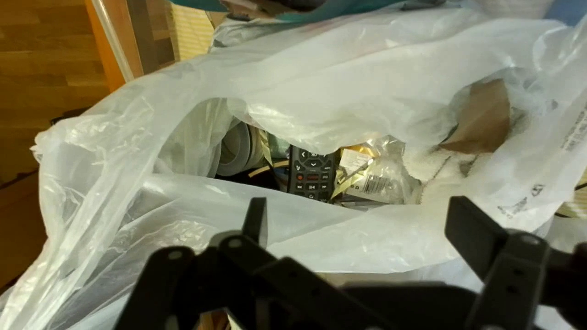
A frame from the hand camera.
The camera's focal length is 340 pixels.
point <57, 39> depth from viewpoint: 1.55 meters
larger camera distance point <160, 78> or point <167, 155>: point <167, 155>
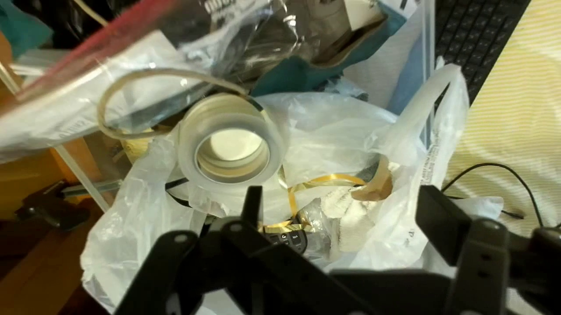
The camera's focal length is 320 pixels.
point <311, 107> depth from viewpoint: 0.29 meters
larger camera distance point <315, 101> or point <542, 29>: point <542, 29>
